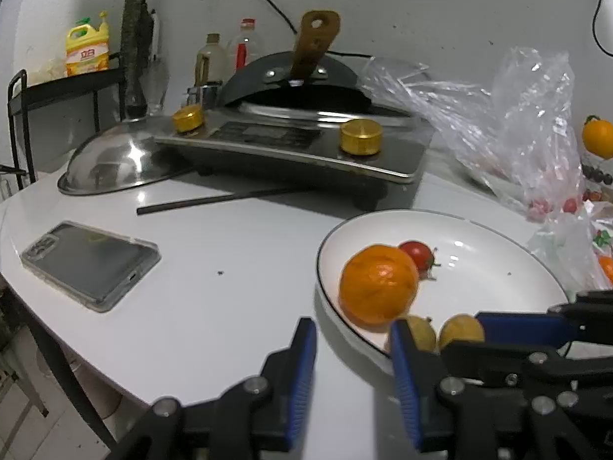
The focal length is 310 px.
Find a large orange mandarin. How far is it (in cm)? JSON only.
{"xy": [377, 288], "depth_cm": 15.2}
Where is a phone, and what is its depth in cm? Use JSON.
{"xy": [91, 264], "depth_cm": 17.6}
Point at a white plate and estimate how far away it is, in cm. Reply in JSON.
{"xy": [485, 270], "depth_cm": 23.5}
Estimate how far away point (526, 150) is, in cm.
36.9
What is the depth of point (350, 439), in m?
0.119
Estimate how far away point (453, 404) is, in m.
0.070
